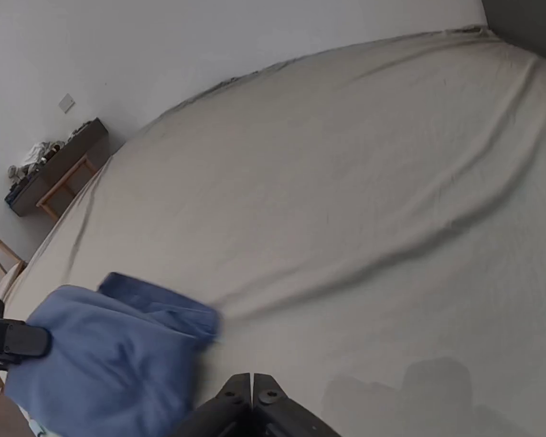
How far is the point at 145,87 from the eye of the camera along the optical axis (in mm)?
1390

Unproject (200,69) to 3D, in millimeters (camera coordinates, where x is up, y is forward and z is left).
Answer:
(799, 1280, 366)

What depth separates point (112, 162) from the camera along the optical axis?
1256mm

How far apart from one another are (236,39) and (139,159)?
2.449ft

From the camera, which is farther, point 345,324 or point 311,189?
point 311,189

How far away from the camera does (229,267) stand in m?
0.330

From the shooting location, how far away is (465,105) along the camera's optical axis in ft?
1.285

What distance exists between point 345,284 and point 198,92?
57.05 inches

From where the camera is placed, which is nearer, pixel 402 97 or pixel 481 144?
pixel 481 144

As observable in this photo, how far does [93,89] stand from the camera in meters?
1.413

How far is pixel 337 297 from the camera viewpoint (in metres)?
0.242

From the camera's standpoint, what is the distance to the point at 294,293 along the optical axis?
26.4cm

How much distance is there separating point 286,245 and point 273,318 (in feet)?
0.314

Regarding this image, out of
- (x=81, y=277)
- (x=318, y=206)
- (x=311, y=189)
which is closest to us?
(x=318, y=206)

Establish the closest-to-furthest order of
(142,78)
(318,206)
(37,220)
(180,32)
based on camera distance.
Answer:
(318,206)
(180,32)
(142,78)
(37,220)

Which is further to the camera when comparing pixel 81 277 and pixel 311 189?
pixel 81 277

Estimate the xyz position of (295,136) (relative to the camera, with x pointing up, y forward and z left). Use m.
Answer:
(0.162, 0.523, -0.046)

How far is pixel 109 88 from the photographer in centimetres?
140.7

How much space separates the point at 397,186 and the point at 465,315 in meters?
0.181

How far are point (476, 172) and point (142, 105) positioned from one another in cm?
172.0

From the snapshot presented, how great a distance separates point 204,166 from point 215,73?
95.3 centimetres

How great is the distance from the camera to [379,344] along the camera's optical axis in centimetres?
19.4

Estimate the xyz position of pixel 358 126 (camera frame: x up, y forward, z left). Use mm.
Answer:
(169, 463, -154)
